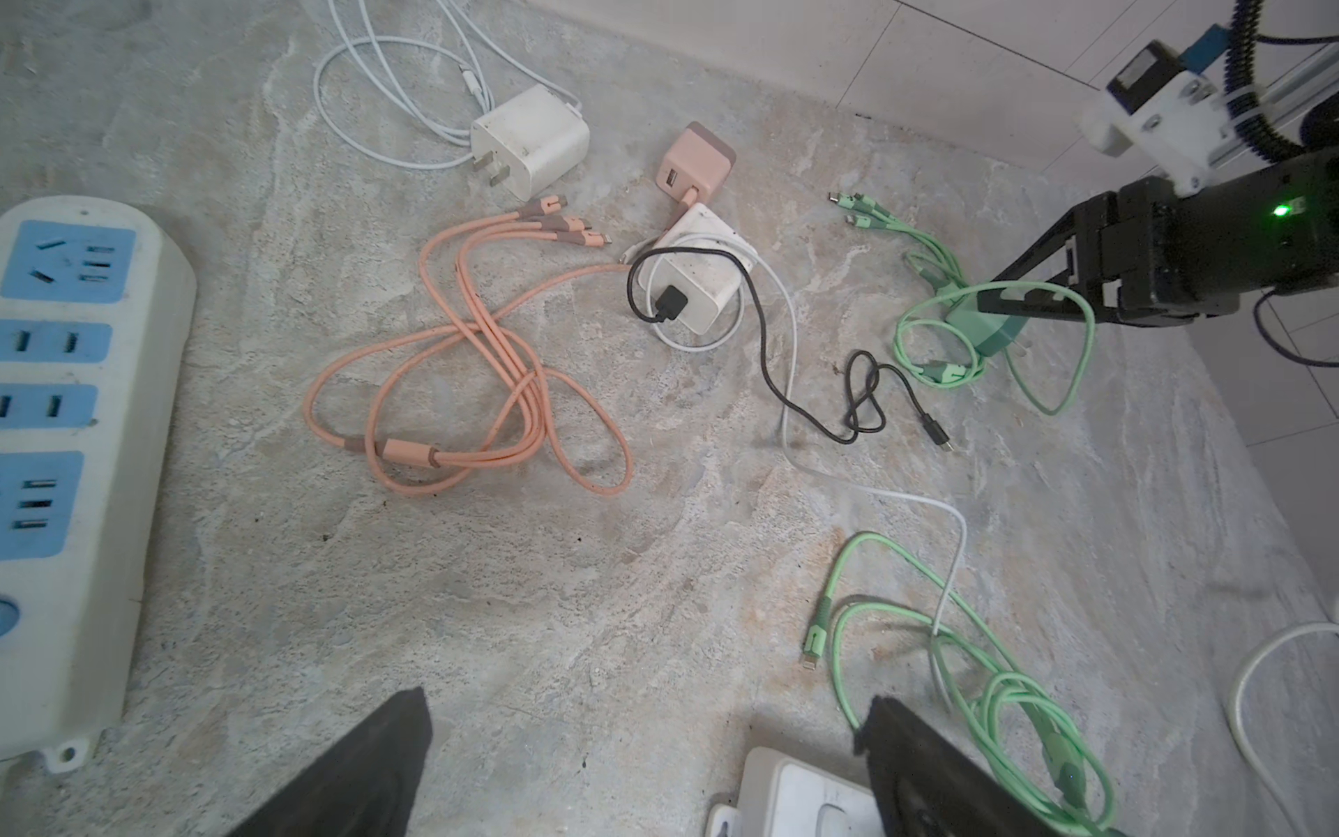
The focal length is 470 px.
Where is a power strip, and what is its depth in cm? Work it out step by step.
Location: (100, 277)
Endpoints: (97, 199), (97, 734)
Span in pixels = 734 − 199 = 535 px
Real span ≈ 19.2 cm
Distance from the camera = focal length × real span ÷ span in pixels = 470 × 19.2 ÷ 535 = 16.9 cm
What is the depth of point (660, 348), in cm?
29.2
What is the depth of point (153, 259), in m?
0.192
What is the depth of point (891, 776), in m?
0.082
